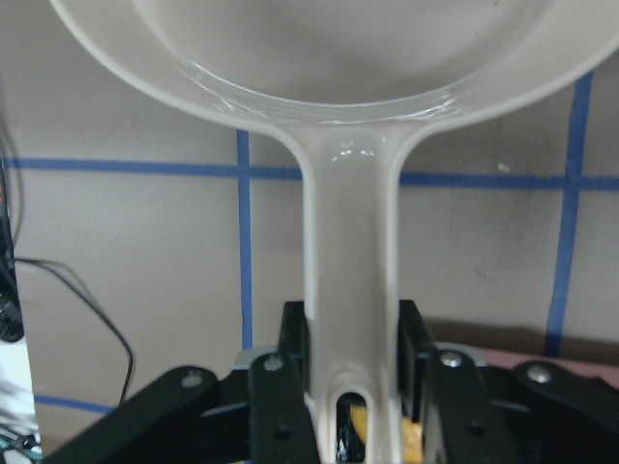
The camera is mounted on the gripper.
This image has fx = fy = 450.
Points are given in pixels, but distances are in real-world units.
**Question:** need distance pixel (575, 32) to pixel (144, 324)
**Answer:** 15.4 inches

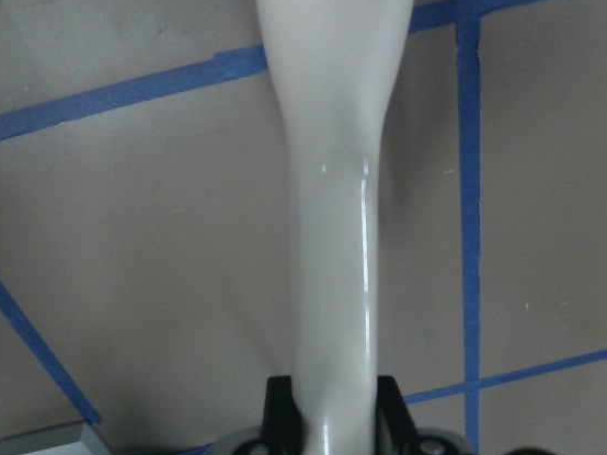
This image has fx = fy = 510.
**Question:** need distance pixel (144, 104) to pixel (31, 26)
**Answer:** 1.8 inches

